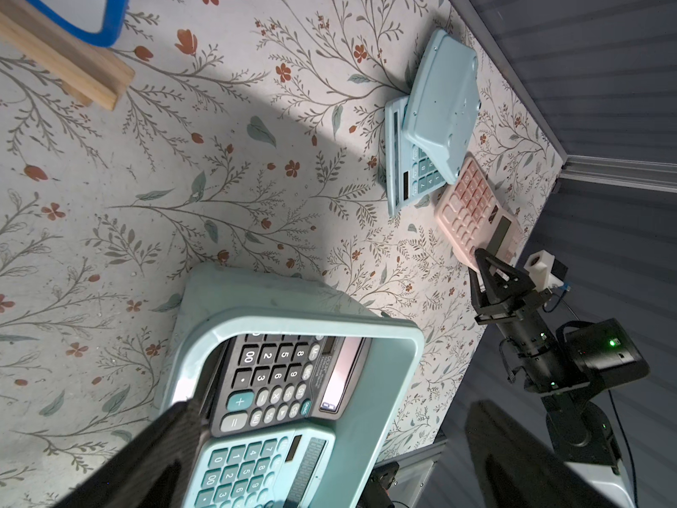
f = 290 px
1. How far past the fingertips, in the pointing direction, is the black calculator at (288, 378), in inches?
About 5.0 inches, forward only.
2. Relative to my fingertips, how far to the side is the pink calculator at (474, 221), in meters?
0.235 meters right.
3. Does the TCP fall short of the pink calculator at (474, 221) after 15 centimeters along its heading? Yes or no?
Yes
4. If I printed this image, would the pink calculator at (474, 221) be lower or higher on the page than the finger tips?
In the image, the pink calculator at (474, 221) appears higher than the finger tips.
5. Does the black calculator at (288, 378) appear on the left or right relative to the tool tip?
Left.
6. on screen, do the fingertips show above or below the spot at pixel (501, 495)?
In the picture, the fingertips are above the spot at pixel (501, 495).
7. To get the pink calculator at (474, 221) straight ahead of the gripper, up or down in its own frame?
Move down.
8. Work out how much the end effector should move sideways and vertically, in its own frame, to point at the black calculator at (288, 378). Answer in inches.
Go 1.5 inches left and 5.1 inches down.
